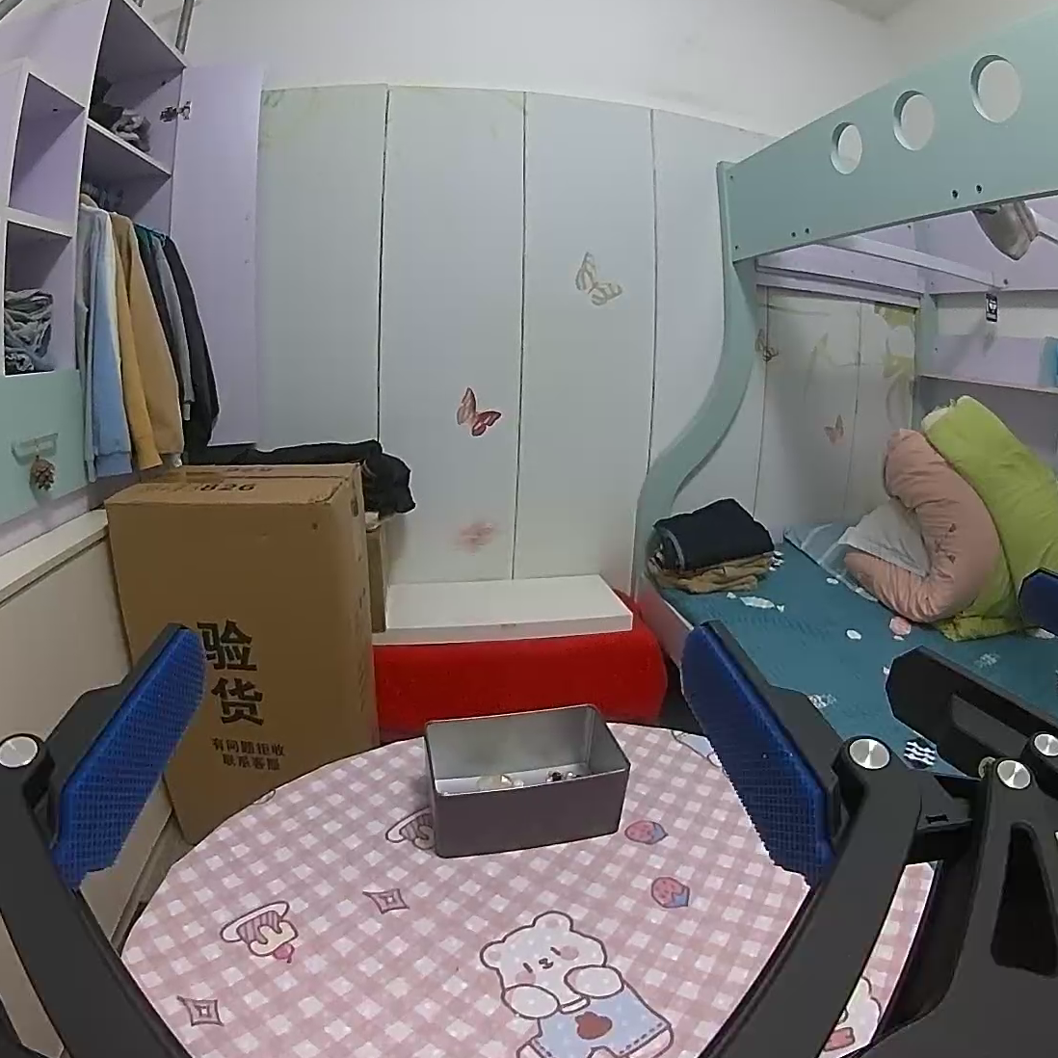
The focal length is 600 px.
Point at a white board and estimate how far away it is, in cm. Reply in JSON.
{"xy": [453, 244], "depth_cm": 160.3}
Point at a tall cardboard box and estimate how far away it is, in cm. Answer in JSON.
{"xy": [250, 557], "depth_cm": 96.3}
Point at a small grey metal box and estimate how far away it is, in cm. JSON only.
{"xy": [560, 766], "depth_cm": 47.4}
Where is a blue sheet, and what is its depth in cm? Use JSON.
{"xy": [801, 618], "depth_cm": 127.7}
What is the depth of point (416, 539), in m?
1.742
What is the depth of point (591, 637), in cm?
145.5
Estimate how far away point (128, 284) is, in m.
1.109
